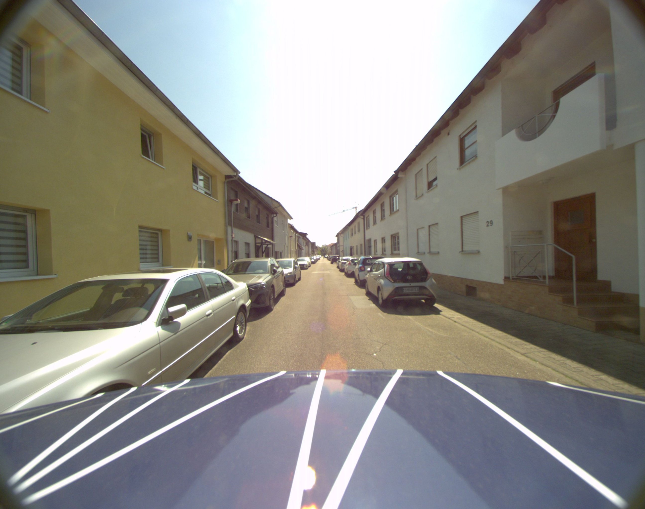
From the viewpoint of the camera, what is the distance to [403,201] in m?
13.4

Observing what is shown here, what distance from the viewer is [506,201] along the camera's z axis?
6002 millimetres

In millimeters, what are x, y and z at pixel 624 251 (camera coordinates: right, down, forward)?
(6005, -111, 4519)

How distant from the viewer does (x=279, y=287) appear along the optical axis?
27.4 feet

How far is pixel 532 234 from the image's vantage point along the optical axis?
6.01 meters

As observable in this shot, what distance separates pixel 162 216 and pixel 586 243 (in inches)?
431

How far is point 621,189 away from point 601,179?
18.0 inches

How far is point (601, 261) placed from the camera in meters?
4.87

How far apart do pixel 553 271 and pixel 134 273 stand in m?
10.8

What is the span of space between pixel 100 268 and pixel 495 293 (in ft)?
31.9

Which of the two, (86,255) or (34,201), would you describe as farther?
(86,255)

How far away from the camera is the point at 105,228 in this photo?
494 centimetres

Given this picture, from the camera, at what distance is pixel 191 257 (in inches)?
317

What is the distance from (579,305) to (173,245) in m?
10.3

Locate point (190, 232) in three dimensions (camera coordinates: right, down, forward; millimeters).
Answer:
(-4735, -859, 8040)

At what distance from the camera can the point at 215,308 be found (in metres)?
3.51

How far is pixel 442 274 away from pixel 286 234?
22.8m

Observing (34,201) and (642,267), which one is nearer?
(642,267)

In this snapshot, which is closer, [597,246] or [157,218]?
[597,246]

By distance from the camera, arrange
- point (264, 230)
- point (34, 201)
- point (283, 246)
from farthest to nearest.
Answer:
point (283, 246), point (264, 230), point (34, 201)

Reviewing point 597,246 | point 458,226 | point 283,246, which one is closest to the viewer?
point 597,246

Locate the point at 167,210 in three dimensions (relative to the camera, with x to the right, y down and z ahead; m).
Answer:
(-4.77, -1.41, 6.91)

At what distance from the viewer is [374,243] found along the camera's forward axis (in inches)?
845
